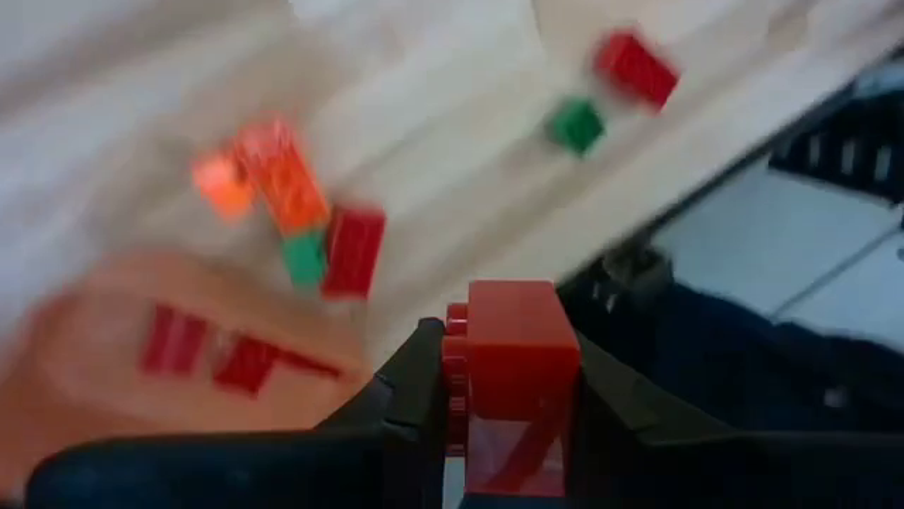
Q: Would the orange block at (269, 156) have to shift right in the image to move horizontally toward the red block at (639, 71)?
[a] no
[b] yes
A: [b] yes
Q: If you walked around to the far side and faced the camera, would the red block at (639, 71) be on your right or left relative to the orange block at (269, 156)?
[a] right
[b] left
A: [b] left
